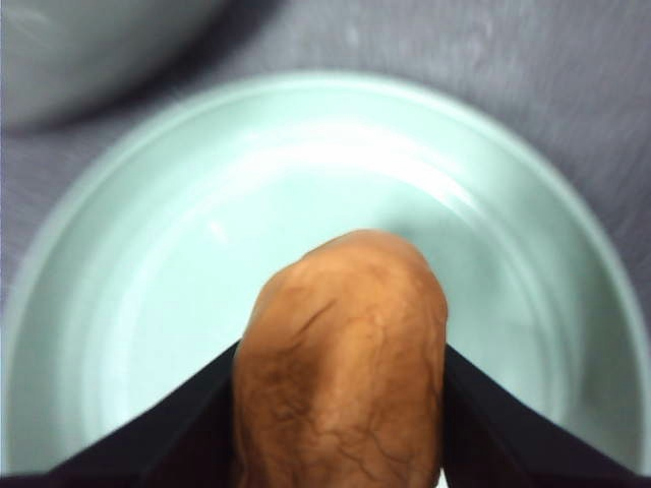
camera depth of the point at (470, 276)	6.2 in
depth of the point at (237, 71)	7.7 in
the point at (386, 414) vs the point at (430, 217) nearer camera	the point at (386, 414)
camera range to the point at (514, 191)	5.9 in
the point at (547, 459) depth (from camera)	2.8 in
